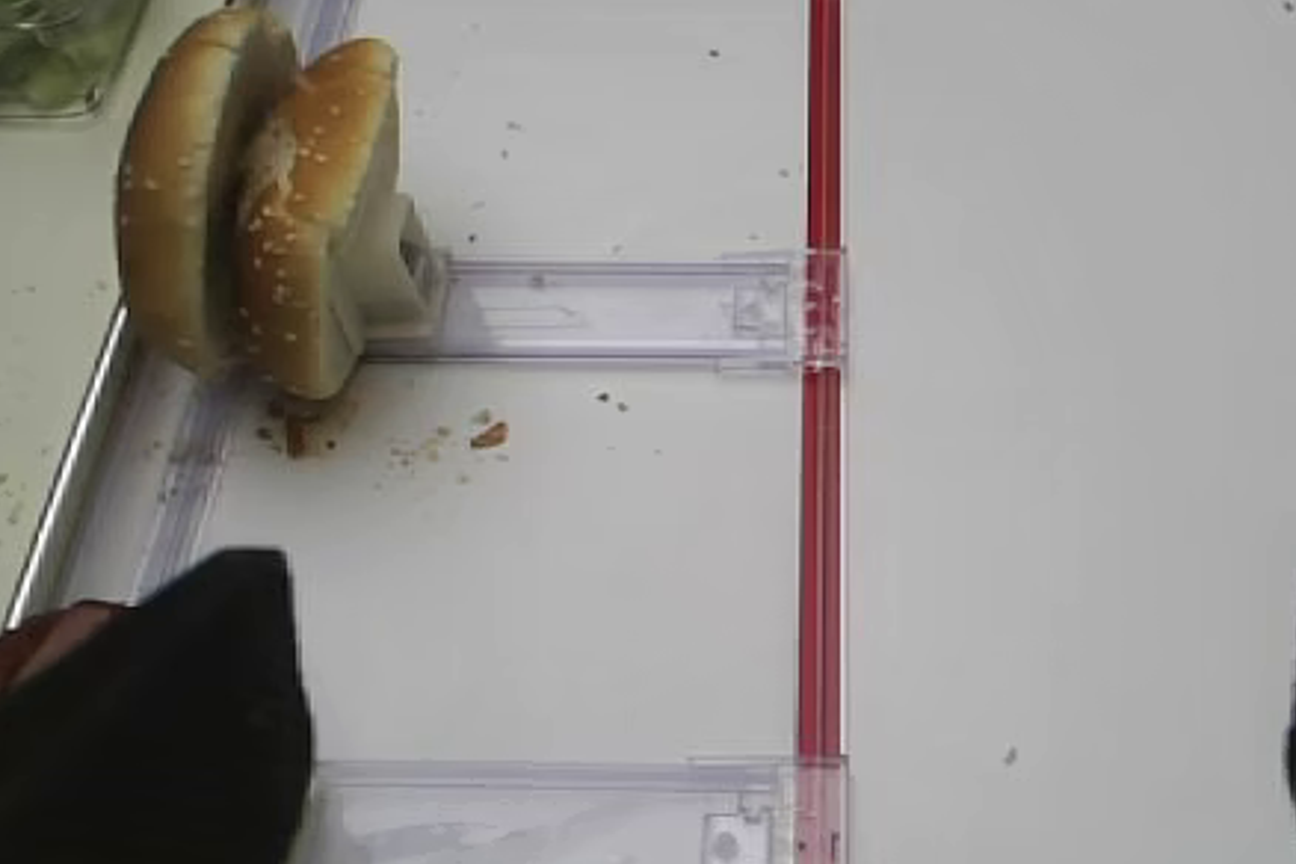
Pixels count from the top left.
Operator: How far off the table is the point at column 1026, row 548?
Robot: 0.0 cm
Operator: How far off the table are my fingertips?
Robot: 22.1 cm
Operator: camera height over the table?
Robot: 33.6 cm
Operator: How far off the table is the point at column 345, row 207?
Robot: 8.0 cm
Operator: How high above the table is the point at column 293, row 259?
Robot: 7.3 cm
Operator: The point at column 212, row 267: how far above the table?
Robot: 7.0 cm
